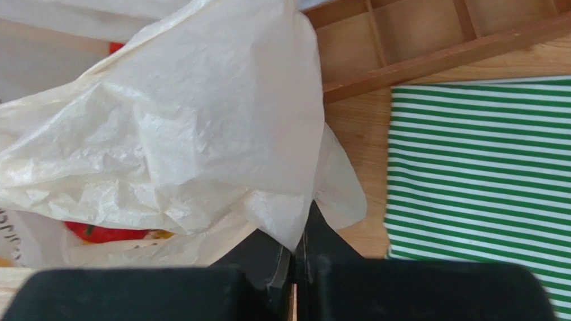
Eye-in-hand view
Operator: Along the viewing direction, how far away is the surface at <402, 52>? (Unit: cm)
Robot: 38.1 cm or so.
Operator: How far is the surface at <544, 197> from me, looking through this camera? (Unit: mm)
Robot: The depth is 327 mm.
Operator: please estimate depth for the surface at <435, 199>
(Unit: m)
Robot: Roughly 0.359 m.
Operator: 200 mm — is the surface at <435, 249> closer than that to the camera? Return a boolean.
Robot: false
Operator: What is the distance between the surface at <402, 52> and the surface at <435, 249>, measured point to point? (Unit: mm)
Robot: I'd say 206 mm.
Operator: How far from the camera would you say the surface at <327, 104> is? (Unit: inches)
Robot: The surface at <327, 104> sits about 16.1 in away.
